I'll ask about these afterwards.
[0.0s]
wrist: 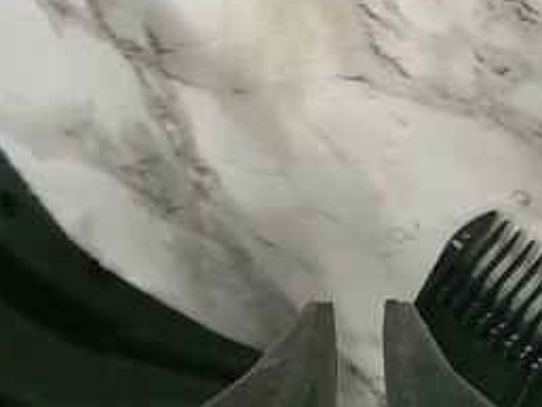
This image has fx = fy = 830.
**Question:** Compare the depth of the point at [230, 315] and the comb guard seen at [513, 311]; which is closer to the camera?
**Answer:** the comb guard seen at [513, 311]

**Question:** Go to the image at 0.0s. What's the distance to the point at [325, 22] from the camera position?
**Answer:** 26.5 centimetres

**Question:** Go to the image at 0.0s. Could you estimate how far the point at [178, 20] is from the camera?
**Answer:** 31.5 centimetres

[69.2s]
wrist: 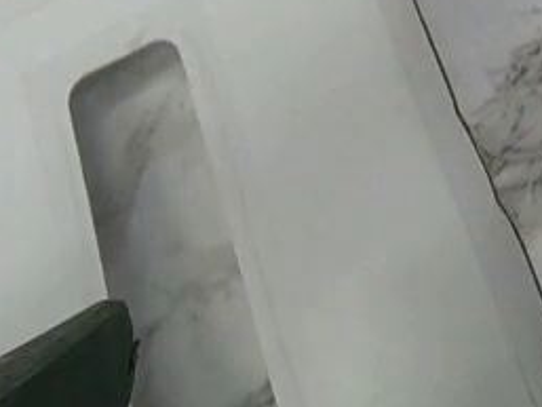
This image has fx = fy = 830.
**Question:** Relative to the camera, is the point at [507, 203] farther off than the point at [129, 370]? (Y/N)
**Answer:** Y

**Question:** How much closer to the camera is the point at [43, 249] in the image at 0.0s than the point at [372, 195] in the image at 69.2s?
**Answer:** 3.4 centimetres

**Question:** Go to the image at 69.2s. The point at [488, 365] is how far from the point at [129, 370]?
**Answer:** 11.7 centimetres

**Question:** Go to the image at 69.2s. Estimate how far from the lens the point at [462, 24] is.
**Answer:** 28.9 centimetres

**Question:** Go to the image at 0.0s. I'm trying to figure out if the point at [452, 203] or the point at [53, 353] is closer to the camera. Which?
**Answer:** the point at [53, 353]

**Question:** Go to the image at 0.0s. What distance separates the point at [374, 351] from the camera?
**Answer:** 26.3 centimetres

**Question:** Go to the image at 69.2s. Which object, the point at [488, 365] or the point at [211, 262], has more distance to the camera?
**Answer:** the point at [211, 262]

